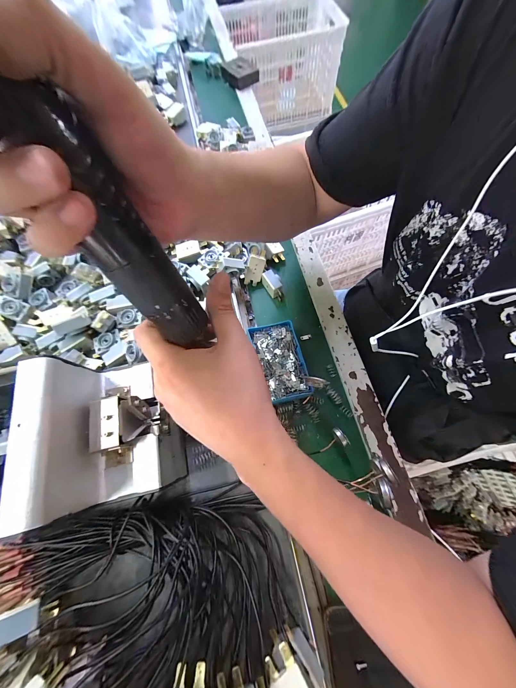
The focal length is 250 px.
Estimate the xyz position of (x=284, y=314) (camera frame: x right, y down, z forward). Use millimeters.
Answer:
(43, -49, 406)

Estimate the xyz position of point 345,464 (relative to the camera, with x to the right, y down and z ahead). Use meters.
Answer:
(0.115, 0.158, 0.321)

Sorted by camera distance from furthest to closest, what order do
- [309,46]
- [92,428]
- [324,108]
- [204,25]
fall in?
1. [324,108]
2. [309,46]
3. [204,25]
4. [92,428]

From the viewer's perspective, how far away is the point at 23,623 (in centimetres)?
17.5

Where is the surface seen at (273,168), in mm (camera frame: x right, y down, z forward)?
(16, -180, 252)

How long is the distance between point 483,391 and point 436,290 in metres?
0.109

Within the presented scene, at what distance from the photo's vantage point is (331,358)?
373mm

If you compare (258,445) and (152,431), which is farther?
(152,431)

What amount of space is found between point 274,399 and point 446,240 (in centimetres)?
25.5

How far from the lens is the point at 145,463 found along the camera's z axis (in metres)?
0.236

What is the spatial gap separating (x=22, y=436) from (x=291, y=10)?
2020mm

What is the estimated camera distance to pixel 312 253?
44.0cm

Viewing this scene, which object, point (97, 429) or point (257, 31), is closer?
point (97, 429)

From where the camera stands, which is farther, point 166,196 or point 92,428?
point 92,428

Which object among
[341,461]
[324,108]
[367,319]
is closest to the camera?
[341,461]

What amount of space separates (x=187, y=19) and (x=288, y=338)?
0.985 metres

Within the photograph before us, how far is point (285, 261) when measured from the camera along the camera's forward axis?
432mm

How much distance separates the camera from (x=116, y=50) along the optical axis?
0.536 meters

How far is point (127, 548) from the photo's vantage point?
9.96 inches

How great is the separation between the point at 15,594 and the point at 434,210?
0.535m

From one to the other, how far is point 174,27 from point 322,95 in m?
0.872

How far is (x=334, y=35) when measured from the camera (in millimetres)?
1068

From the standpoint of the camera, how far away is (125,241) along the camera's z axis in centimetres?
12.2
